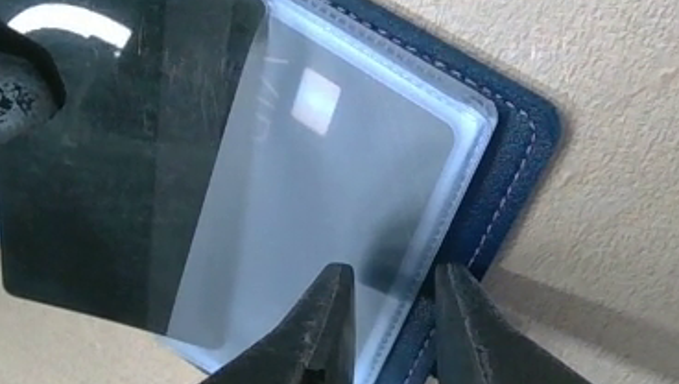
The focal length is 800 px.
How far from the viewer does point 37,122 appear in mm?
165

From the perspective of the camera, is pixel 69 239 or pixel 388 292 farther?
pixel 69 239

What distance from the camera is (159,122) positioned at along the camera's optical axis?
6.47 inches

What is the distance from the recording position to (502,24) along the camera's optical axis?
130mm

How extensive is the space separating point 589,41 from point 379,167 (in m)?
0.045

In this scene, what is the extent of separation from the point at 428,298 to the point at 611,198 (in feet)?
0.137

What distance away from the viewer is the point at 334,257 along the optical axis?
0.535 ft

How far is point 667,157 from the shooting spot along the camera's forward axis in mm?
124

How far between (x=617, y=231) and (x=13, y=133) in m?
0.117

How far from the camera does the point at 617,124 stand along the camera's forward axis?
0.414 ft

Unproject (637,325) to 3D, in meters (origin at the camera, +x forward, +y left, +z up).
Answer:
(0.138, -0.053, -0.024)

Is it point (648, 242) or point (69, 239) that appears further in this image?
point (69, 239)

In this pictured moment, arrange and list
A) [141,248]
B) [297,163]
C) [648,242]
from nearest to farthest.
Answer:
[648,242] < [297,163] < [141,248]

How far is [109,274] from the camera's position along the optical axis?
185 mm

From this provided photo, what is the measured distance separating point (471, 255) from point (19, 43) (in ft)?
0.317

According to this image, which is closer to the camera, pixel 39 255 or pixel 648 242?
pixel 648 242

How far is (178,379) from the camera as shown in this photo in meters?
0.211

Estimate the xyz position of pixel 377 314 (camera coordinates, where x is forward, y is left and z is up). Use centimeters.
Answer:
(16.3, -0.8, -2.5)

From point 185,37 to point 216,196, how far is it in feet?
0.111

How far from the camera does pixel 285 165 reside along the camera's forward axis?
0.525 ft

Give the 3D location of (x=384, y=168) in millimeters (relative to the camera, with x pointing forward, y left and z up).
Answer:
(149, -9, 4)

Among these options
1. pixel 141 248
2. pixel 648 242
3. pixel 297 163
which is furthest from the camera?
pixel 141 248

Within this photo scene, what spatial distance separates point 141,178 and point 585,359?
97mm
